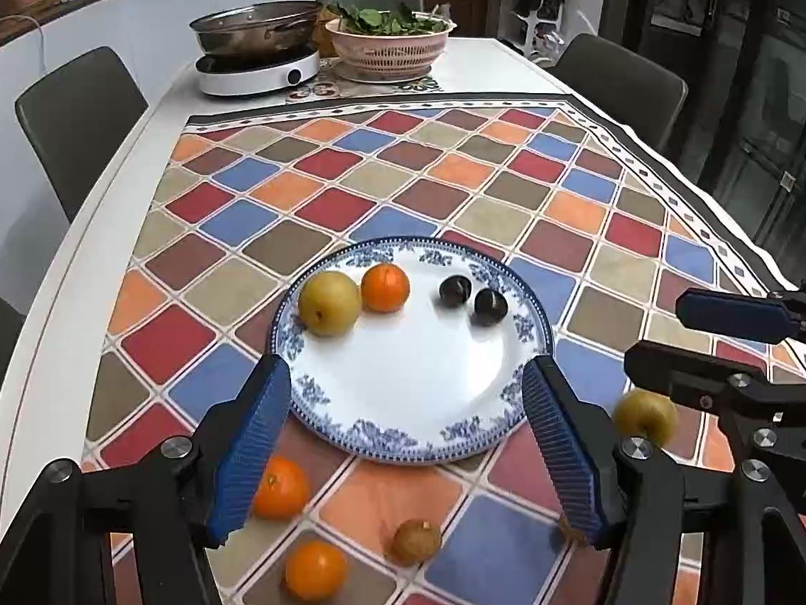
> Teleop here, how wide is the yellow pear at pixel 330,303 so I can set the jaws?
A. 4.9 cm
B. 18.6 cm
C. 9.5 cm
A. 4.9 cm
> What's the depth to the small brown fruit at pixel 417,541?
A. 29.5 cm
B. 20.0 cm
B. 20.0 cm
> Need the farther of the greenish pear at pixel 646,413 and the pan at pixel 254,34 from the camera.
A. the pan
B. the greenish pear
A. the pan
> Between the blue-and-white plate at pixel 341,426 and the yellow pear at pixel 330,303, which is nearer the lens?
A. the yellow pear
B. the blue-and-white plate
B. the blue-and-white plate
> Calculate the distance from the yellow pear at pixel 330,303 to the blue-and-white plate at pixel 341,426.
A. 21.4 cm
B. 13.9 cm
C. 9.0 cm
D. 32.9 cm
C. 9.0 cm
